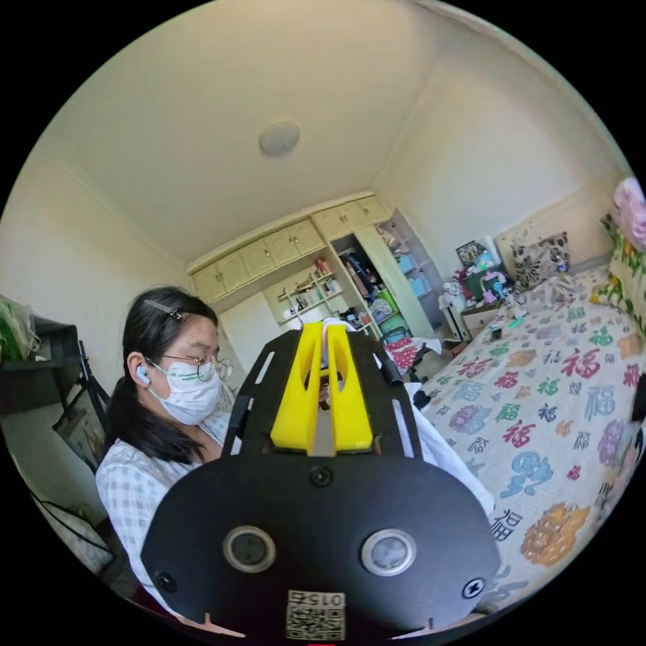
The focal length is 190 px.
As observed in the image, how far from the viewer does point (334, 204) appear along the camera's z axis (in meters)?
2.794

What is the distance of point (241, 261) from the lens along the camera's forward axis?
2651 mm

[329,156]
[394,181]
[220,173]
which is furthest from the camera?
[394,181]

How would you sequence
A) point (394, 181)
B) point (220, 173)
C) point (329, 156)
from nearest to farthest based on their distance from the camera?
point (220, 173)
point (329, 156)
point (394, 181)

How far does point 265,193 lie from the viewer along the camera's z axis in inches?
82.21

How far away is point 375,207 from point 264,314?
2.635 meters

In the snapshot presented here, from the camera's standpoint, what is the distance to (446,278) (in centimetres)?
250.6

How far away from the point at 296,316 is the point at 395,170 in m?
2.814

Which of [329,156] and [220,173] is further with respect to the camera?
[329,156]

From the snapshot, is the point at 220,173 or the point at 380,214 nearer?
the point at 220,173

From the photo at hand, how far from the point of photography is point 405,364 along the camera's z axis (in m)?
1.445

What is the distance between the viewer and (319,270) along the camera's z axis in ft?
10.600

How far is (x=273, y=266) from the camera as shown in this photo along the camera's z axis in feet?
8.866

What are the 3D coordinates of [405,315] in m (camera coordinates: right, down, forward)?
(1.213, -0.116, 2.677)

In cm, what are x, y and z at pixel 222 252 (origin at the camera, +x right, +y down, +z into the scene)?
(-148.8, -104.8, 253.7)

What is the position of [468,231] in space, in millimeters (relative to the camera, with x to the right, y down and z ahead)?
(1770, -1127, 1814)

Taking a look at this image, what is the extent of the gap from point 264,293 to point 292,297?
49.3cm

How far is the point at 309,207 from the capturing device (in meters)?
2.775

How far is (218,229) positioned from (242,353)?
1899mm

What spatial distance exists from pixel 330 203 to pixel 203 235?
1998 millimetres

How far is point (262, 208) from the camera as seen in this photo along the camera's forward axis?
2321 millimetres

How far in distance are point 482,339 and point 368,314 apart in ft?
5.360

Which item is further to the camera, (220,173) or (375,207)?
(375,207)
